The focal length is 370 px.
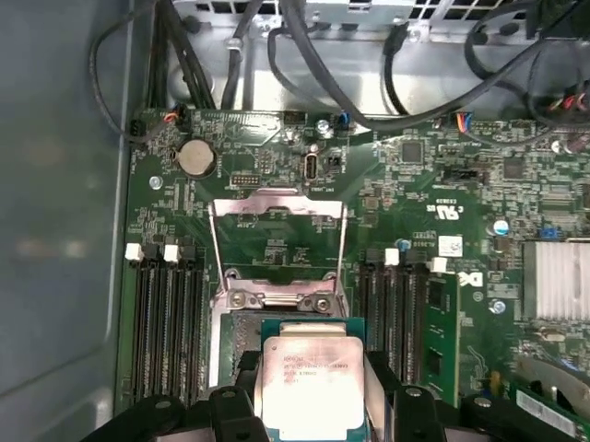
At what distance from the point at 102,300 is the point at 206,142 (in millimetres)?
102

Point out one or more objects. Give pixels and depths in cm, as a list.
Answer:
- cover (277, 197): 20.7 cm
- cpu (309, 381): 15.3 cm

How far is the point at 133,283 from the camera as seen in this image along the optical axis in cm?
20.4

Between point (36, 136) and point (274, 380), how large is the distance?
136 mm

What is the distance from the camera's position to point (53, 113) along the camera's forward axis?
0.148m

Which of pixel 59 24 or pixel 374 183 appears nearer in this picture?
pixel 59 24

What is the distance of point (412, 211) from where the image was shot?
0.207 meters

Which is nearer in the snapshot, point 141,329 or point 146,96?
point 141,329

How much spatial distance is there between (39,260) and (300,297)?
12.1 centimetres

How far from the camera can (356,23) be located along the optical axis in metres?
0.227

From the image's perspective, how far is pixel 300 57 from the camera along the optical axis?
228mm

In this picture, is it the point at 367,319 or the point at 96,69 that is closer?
the point at 96,69

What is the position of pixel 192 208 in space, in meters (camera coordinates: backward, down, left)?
(-0.209, -0.009, 0.057)

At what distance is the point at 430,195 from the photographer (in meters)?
0.207

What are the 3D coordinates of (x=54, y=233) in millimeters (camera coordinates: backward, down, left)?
(-152, 3, 100)

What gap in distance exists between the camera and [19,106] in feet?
0.427

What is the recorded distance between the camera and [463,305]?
20.3 centimetres

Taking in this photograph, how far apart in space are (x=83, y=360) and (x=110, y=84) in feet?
0.462
